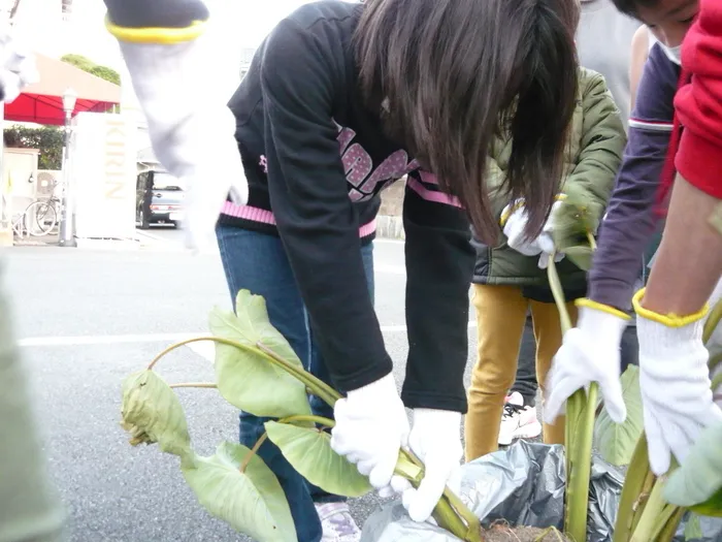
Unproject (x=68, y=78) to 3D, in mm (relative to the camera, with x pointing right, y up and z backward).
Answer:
(-2812, 1845, -6750)

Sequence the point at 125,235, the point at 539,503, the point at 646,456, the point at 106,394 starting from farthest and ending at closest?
the point at 125,235 > the point at 106,394 > the point at 539,503 > the point at 646,456

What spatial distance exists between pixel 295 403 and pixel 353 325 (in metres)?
0.12

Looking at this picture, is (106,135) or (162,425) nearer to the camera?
(162,425)

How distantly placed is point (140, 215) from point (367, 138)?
32.8ft

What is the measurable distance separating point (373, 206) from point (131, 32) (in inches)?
20.0

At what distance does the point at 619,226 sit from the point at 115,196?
642 centimetres

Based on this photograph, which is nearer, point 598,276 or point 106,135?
point 598,276

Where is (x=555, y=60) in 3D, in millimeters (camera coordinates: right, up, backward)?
(189, 204, -681)

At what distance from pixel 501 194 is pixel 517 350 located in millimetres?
410

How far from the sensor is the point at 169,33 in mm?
616

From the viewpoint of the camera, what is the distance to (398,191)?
36.3 ft

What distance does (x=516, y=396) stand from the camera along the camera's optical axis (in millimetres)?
1742

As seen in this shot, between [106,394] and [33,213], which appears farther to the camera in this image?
[33,213]

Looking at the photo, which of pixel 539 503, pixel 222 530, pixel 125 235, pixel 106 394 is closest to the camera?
pixel 539 503

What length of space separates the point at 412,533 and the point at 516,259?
633mm

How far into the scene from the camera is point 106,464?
1.48 metres

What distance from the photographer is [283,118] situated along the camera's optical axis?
0.74 meters

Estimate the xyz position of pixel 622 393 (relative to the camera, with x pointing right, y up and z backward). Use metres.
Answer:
(0.35, -0.16, -0.94)

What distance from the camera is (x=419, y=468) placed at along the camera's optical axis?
0.81 m

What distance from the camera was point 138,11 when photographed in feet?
1.97

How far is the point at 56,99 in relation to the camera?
25.4ft

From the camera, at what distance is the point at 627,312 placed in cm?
102
